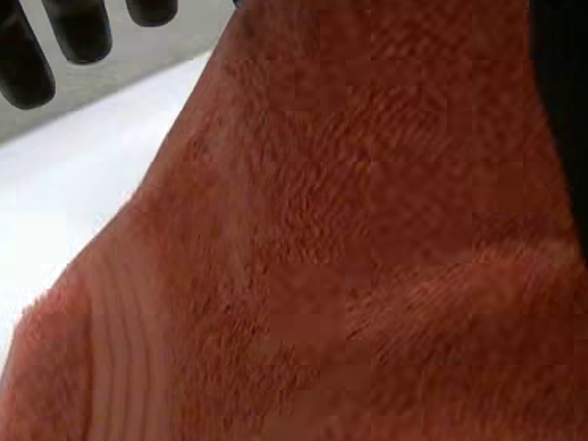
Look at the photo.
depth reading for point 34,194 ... 41.7 cm
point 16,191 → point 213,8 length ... 43.4 cm
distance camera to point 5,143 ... 61.1 cm
